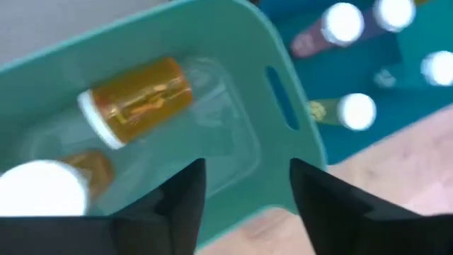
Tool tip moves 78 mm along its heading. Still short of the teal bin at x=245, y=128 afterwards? Yes
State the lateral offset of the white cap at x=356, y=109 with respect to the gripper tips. Right: 8.1 cm
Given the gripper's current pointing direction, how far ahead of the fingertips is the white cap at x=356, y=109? About 6.2 cm
